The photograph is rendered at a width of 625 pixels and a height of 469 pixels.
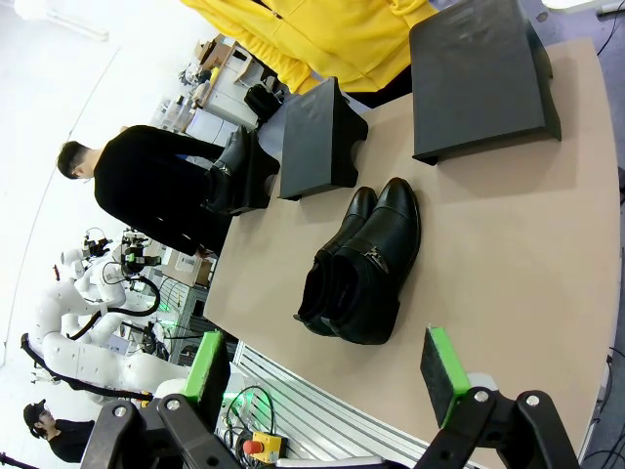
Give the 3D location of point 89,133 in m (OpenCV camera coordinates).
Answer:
(-3.113, -1.506, 4.088)

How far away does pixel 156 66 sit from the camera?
14.304ft

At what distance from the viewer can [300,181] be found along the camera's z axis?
77.2cm

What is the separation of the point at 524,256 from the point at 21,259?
5.370m

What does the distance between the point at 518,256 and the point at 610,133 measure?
20.2 centimetres

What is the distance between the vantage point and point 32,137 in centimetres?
363.7

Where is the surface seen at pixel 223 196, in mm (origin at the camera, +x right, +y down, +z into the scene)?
(-273, -136, 1045)

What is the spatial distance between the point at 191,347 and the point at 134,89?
4.054 meters

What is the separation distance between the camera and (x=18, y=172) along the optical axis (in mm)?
3572

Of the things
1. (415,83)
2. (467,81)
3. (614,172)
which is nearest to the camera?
(614,172)

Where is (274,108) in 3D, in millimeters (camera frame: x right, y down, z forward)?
(-449, -1554, 3943)

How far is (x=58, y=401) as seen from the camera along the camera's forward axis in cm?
279.7

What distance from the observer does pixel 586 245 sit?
0.310m

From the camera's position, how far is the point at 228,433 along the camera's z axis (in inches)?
38.48

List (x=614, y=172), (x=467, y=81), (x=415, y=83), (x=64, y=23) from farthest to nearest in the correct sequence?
(x=64, y=23) → (x=415, y=83) → (x=467, y=81) → (x=614, y=172)

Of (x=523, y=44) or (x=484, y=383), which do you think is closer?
(x=484, y=383)

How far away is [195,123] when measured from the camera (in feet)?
12.616

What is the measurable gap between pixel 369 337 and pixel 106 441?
450 millimetres

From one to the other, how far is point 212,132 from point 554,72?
4034 millimetres

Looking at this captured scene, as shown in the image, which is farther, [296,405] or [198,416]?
[296,405]

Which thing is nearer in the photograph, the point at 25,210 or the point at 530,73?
the point at 530,73

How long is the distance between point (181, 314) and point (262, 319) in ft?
4.464

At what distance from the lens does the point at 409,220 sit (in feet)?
1.718
